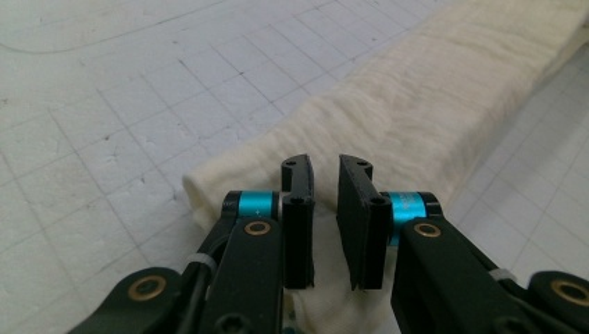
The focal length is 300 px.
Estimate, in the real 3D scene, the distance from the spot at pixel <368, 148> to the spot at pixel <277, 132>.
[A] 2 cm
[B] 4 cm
[B]
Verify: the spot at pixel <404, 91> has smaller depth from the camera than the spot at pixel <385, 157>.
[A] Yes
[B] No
[B]
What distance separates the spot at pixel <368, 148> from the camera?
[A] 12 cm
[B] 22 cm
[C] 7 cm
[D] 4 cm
[A]
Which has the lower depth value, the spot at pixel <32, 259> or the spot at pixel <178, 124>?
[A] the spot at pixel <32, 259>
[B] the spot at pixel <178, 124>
[A]
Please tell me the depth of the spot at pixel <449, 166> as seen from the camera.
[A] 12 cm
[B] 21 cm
[A]
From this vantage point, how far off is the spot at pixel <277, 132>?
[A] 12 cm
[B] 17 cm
[A]
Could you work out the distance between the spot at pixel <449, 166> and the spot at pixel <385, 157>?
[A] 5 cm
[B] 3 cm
[B]
